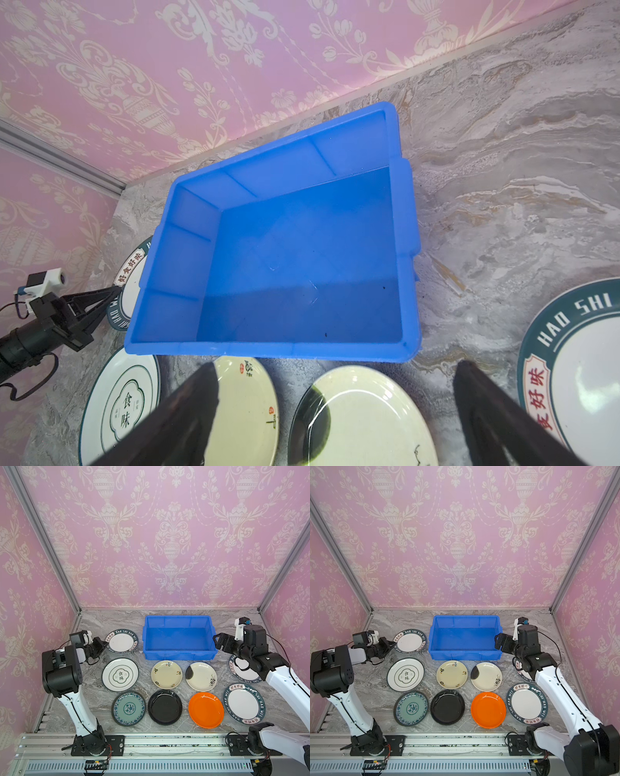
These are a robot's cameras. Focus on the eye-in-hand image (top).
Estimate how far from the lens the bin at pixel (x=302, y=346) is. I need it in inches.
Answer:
Approximately 9.2 inches
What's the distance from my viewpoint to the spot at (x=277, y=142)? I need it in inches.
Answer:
Approximately 13.7 inches
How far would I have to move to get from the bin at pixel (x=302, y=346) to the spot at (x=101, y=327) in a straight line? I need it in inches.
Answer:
Approximately 21.3 inches
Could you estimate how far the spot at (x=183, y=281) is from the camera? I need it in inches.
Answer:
Approximately 16.6 inches
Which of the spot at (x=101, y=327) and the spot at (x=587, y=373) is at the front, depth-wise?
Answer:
The spot at (x=587, y=373)
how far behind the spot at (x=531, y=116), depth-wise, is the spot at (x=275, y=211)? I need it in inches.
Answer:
Approximately 5.8 inches
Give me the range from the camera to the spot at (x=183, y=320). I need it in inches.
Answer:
Approximately 16.1 inches
